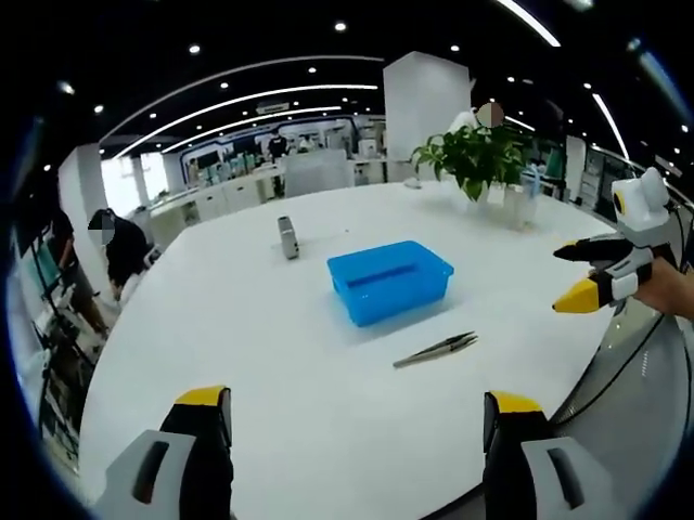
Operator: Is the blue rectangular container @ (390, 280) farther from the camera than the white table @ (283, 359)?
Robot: yes
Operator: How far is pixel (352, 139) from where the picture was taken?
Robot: about 421.1cm
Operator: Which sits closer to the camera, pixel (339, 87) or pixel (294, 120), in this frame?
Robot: pixel (339, 87)
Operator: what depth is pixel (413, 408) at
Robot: about 21.0cm
